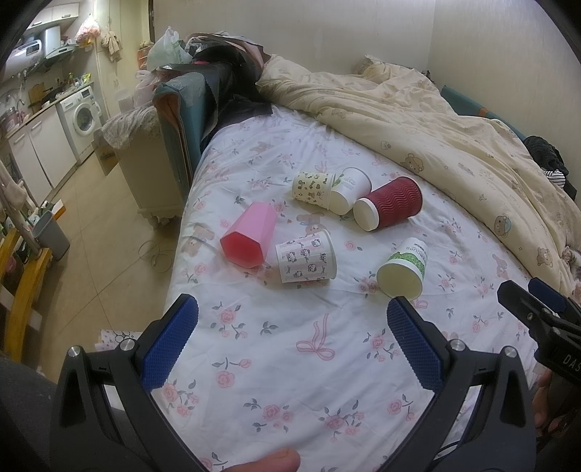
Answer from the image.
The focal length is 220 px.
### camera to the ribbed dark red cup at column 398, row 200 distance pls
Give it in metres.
Approximately 0.363 m.

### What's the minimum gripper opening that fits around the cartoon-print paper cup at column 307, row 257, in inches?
Approximately 2.8 in.

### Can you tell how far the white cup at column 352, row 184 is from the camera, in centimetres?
Approximately 38.6 cm.

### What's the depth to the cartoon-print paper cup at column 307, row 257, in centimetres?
Approximately 27.4 cm.

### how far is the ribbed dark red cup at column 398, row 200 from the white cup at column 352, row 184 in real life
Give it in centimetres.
Approximately 8.9 cm.

